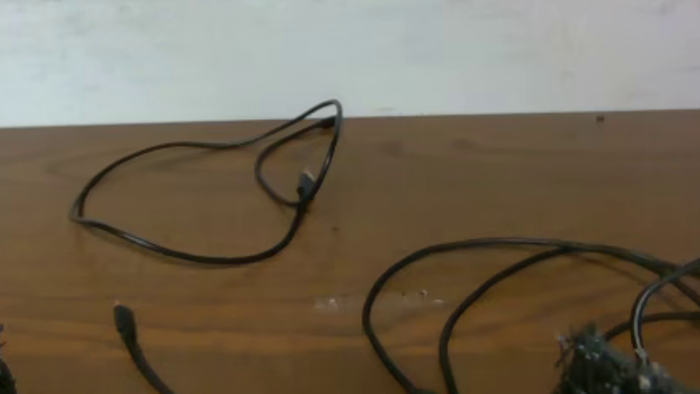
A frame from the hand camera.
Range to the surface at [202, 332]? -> approx. 330 mm
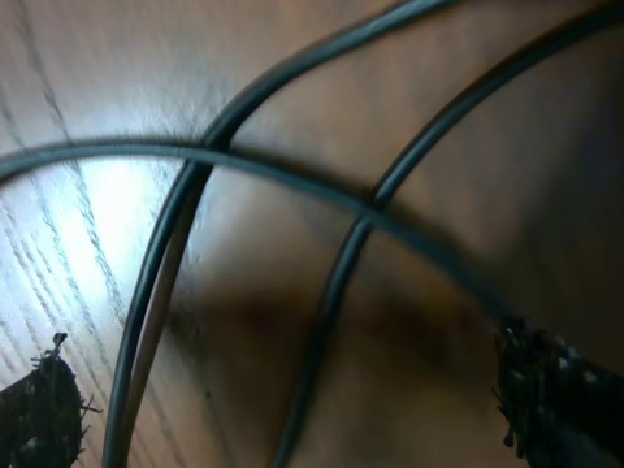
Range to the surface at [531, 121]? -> approx. 103 mm
